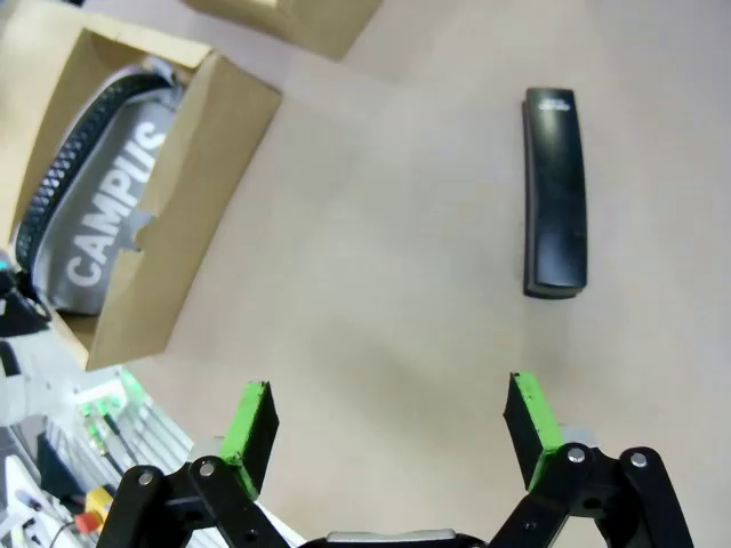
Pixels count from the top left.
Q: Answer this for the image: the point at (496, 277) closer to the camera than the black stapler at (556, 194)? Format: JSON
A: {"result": false}
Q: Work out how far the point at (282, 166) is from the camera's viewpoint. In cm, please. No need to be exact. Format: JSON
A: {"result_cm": 28}
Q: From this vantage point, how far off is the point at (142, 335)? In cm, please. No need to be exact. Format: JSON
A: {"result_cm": 29}
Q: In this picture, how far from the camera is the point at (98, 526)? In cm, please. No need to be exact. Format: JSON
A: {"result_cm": 53}
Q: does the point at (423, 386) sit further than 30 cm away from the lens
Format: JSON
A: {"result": false}
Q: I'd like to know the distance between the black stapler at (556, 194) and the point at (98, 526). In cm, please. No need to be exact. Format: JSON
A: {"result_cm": 80}
